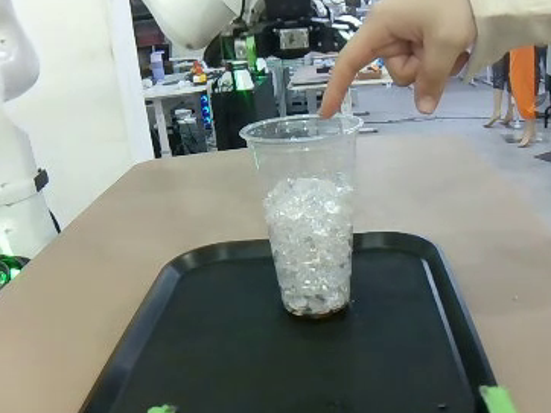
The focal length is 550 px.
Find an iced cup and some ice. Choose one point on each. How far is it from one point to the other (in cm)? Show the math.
Iced cup: at (302, 151), depth ≈ 35.6 cm
Ice: at (308, 211), depth ≈ 37.5 cm
Offset in the image plane ≈ 3.8 cm
Depth offset = 37.5 − 35.6 = 1.9 cm
Straight-line distance = √(offset in the image plane² + depth offset²) = √(3.8² + 1.9²) = 4.2 cm
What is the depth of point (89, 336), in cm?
43.6
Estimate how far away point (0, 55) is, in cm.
77.0
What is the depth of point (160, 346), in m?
0.404
